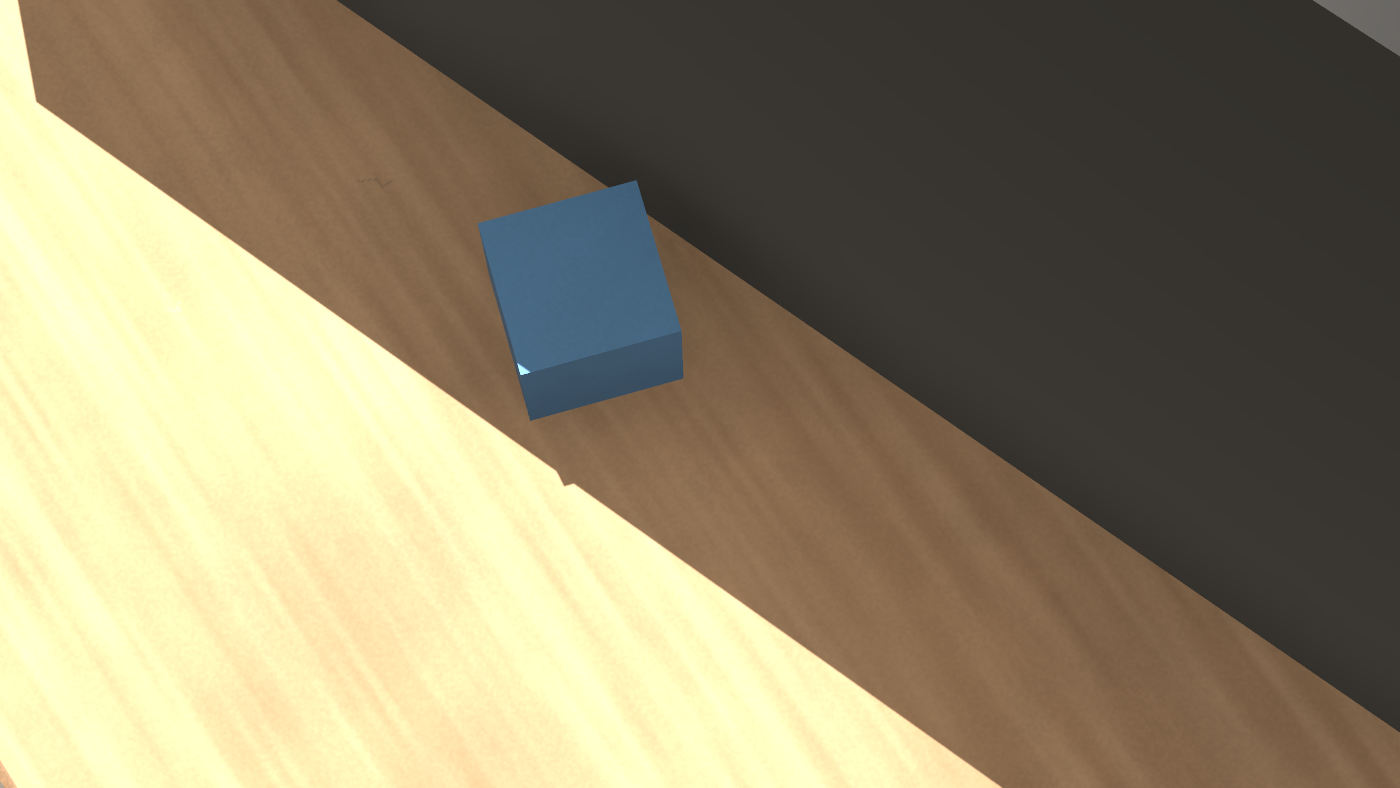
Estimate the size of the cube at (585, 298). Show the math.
Physical size ≈ 2.8 cm
Edges: (502, 322), (665, 277)
Size in pixels = √((665 − 502)² + (322 − 277)²) = 169 px
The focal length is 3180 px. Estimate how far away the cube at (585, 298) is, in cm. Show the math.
Distance from the camera = focal length × physical size / size in pixels = 3180 × 2.8 / 169 = 52.7 cm
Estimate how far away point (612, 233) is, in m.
0.53
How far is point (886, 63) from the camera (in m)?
0.43
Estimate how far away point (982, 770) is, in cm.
53.2
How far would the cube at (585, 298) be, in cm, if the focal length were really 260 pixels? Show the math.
Distance from the camera = focal length × physical size / size in pixels = 260 × 2.8 / 169 = 4.3 cm
